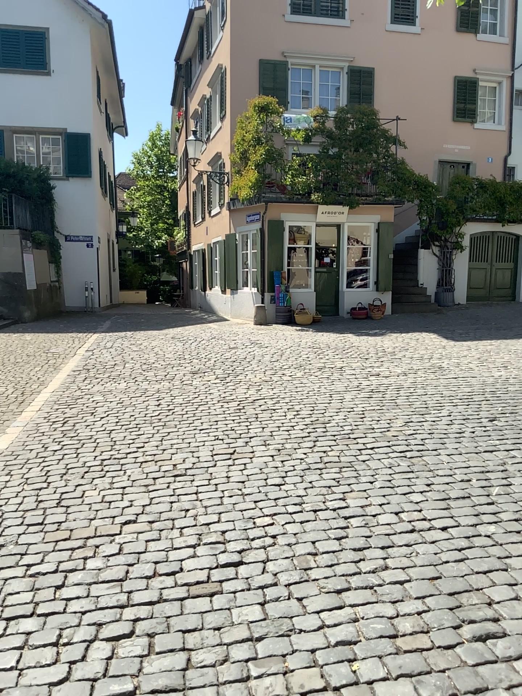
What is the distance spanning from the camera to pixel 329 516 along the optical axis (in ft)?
11.6

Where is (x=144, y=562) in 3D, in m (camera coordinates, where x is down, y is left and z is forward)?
(1.16, 0.63, 3.09)

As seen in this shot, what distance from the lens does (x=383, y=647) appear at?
2350 mm

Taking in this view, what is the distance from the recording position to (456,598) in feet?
8.77

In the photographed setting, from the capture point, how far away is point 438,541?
10.5 feet

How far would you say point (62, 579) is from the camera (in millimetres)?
2939

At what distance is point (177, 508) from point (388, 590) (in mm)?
1567

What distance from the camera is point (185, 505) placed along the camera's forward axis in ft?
12.6

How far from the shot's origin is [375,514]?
3.56 m

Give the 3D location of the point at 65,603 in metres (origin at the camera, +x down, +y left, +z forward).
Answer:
(1.21, 0.92, 2.72)

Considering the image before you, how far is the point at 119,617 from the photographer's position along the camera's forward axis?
2.62 meters

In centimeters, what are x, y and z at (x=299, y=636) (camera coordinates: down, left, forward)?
(122, -16, 244)

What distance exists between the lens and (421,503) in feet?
12.0

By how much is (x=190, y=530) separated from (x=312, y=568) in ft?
2.80
